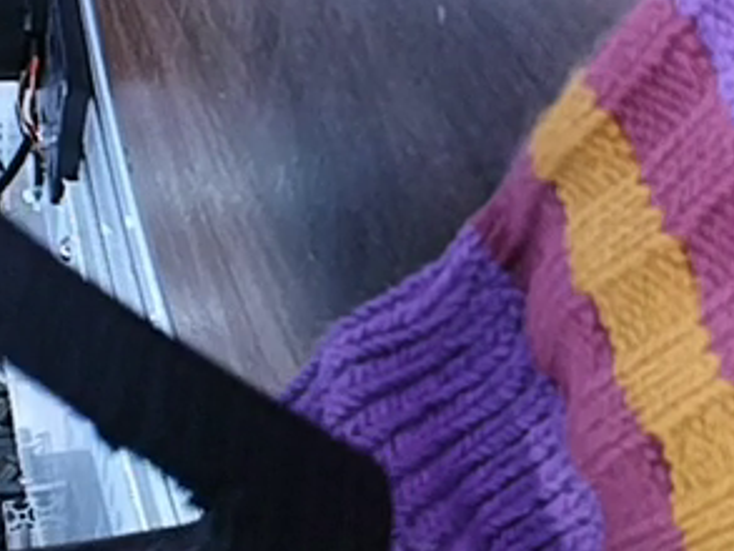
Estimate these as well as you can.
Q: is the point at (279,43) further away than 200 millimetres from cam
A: No
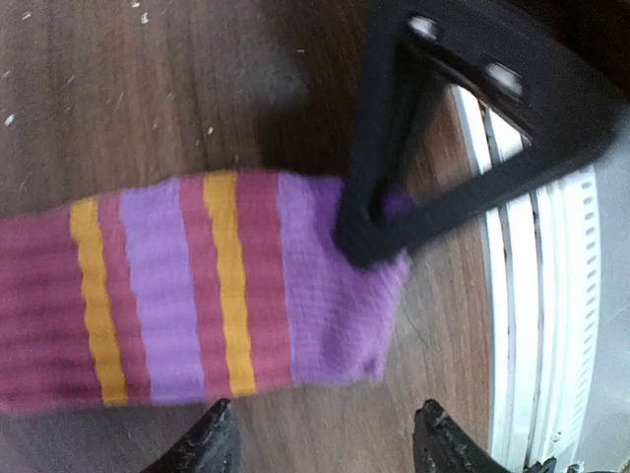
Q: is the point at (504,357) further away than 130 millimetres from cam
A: Yes
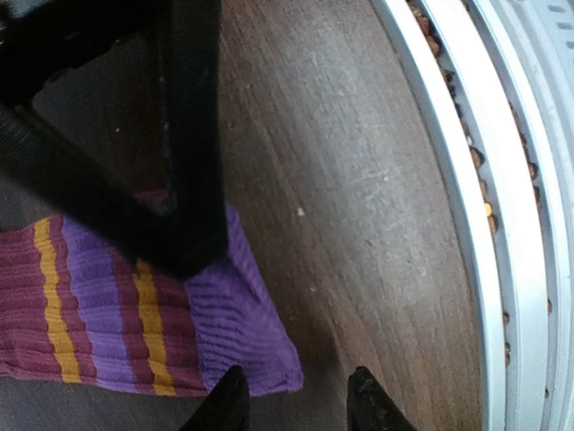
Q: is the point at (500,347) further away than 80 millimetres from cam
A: Yes
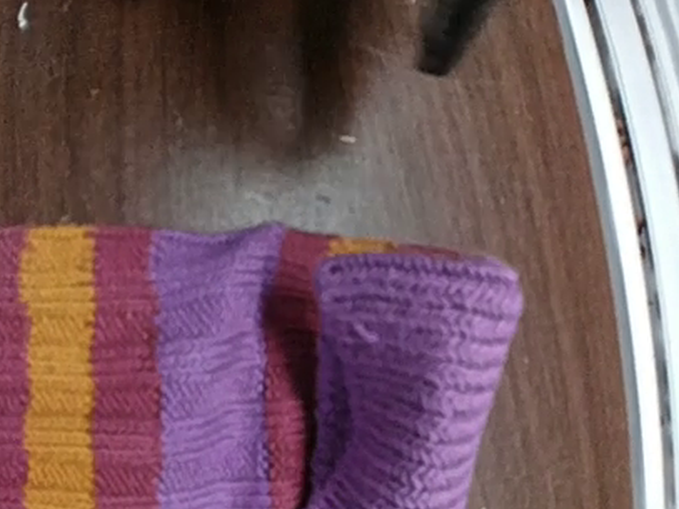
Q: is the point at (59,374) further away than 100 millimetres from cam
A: No
